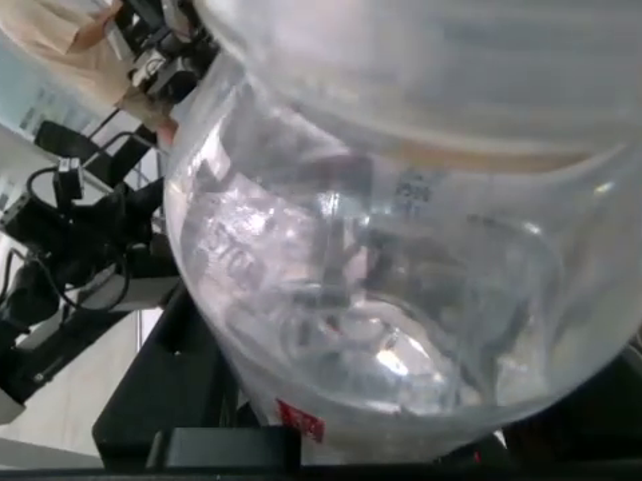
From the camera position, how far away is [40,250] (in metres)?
0.465

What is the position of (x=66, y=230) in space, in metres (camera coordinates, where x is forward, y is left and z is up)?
(0.475, 0.284, 0.011)

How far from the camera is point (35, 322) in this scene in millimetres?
487

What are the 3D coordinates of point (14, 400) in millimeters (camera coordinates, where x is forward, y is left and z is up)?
(494, 357, -186)

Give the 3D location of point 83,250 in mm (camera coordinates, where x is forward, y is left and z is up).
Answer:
(492, 273, -11)

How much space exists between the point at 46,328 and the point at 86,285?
0.215 ft

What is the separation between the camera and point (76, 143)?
199.3 centimetres

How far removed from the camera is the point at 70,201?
48.1 cm

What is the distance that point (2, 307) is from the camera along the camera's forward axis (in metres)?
0.472

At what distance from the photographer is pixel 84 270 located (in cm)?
50.1

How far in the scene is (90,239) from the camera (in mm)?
494

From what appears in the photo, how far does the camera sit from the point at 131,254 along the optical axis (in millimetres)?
528

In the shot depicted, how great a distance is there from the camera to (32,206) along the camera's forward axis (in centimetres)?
44.6

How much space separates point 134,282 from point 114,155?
1754 millimetres
